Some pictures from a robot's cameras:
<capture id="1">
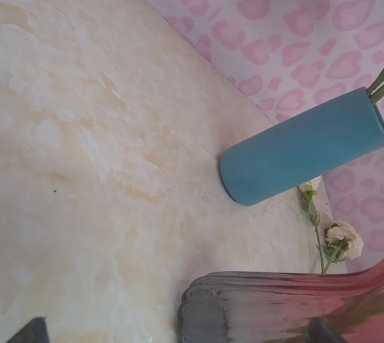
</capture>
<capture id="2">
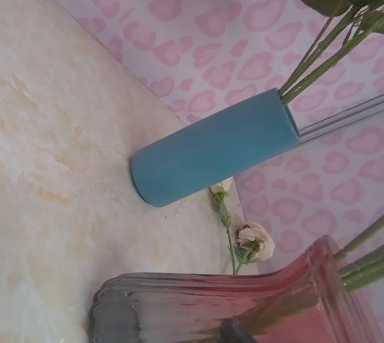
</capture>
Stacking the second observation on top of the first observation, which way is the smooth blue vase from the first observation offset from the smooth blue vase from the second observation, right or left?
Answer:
Right
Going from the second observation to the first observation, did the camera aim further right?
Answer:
No
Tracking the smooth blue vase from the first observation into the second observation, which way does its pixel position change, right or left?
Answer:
Left
